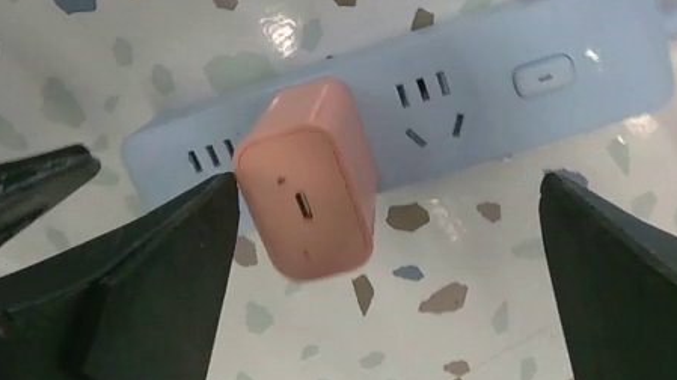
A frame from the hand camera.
Projected onto the approach axis, the distance from the fingertips to the light-blue power strip located at <540, 71> comes to 4.3 centimetres.
For alignment with the plug located at <306, 184>, the direction of travel is left.
